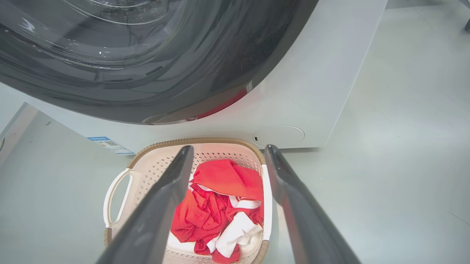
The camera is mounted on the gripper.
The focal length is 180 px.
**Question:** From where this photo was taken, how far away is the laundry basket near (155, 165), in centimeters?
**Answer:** Depth: 38.7 centimeters.

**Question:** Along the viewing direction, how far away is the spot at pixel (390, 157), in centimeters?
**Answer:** It's roughly 38.1 centimeters from the lens.

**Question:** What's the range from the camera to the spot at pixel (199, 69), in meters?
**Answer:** Maybe 0.240 meters.

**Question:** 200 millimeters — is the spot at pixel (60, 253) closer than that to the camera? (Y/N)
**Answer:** N.

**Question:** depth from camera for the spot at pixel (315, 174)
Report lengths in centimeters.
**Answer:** Somewhere near 40.9 centimeters.

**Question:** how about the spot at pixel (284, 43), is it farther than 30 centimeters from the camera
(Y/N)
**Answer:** N.

